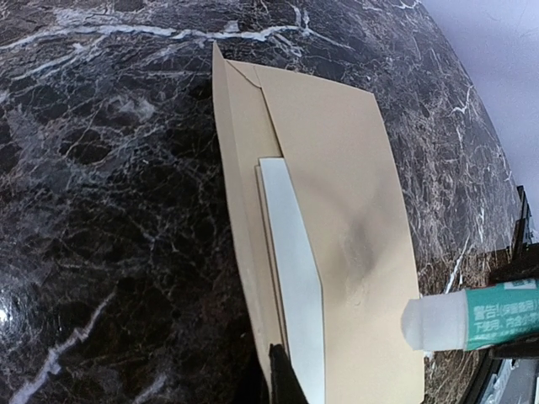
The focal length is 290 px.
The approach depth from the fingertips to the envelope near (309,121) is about 4 inches.
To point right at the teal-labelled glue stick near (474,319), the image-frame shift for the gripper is up.
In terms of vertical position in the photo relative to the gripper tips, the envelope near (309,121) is further up.
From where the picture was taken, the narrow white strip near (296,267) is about 5 inches away.
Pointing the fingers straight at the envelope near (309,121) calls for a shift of 1 inch to the right and 3 inches up.
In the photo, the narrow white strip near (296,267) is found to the right of the gripper.
